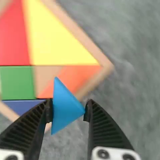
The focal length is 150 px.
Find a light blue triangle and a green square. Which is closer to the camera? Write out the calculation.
Light blue triangle: at (66, 108), depth ≈ 12.3 cm
Green square: at (17, 82), depth ≈ 15.9 cm
Depths: 12.3 < 15.9
Closer: light blue triangle
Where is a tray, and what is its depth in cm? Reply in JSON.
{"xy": [106, 68], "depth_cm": 16.5}
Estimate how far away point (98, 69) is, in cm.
16.3
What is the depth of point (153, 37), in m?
0.165
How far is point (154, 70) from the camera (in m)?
0.174
